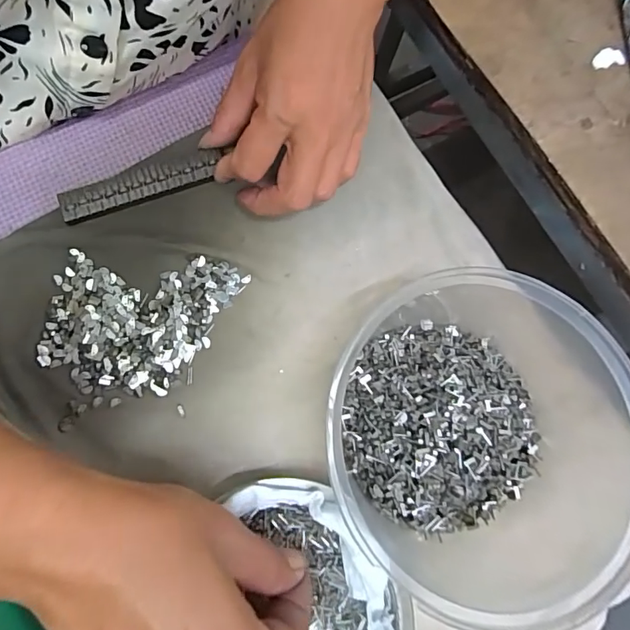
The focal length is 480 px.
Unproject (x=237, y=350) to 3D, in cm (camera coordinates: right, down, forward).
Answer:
(-4.6, 1.9, 27.3)

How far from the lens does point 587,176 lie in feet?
0.97

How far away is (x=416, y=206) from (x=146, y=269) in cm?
17.1

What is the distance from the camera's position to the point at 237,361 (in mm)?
272

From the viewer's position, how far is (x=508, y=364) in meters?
0.28

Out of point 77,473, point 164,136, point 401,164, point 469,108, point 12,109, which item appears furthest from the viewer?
point 469,108

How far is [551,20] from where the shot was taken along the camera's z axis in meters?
0.30

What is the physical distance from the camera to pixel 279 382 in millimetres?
275

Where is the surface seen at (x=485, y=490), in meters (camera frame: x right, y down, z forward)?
(0.083, 0.085, 0.272)

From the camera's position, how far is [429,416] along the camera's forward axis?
267mm

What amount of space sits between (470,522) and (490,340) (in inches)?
3.68

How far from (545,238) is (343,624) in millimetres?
287

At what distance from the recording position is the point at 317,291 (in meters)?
0.28

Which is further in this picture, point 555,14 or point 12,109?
point 555,14

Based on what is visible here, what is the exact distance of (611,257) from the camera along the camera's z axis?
300 millimetres

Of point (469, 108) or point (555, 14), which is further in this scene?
point (469, 108)

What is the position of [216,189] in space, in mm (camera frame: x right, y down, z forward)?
(-61, -77, 275)

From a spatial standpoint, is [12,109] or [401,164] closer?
[12,109]

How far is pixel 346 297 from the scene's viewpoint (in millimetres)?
287

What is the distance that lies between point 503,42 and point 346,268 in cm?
17.3

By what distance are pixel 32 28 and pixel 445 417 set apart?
0.28 m

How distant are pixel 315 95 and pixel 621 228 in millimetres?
195

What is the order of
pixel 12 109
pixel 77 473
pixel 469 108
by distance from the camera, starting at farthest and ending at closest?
pixel 469 108 > pixel 12 109 > pixel 77 473
